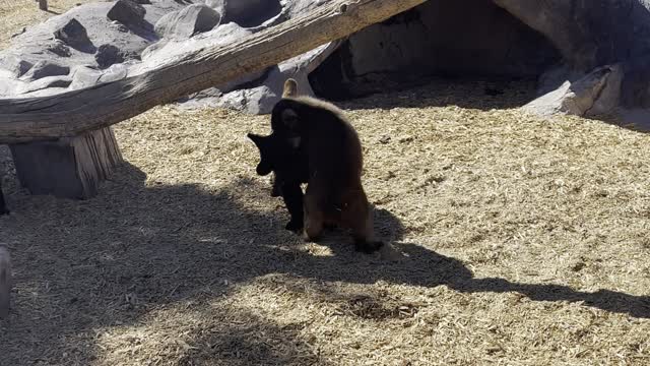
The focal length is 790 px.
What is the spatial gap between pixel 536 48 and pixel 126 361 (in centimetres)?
779

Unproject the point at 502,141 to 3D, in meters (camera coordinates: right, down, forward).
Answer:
(1.80, -0.42, 7.97)

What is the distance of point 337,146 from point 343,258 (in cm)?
82

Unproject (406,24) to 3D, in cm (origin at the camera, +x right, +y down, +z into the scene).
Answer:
(119, -230, 1146)

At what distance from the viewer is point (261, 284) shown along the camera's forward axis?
5.31m

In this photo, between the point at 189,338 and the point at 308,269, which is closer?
the point at 189,338

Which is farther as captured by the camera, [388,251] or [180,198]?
[180,198]

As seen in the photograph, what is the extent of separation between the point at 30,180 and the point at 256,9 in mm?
5346

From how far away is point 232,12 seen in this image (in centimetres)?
1119

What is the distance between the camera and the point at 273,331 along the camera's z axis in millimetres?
4691

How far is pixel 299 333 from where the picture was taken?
469 centimetres

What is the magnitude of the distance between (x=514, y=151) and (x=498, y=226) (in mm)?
1731

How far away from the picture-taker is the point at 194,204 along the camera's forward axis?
21.9 ft

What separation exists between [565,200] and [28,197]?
15.0 feet

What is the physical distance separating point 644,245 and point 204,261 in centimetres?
319

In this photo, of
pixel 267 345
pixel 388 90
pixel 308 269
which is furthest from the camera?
pixel 388 90

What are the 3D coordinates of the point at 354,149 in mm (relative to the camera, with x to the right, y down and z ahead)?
(222, -245, 5820)

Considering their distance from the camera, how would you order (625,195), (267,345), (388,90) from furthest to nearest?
(388,90) → (625,195) → (267,345)

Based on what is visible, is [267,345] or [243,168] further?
[243,168]

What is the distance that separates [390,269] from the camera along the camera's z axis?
218 inches

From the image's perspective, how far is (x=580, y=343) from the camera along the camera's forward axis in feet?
14.9

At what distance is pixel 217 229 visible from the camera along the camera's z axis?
6.24 m

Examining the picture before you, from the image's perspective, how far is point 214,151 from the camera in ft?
26.0
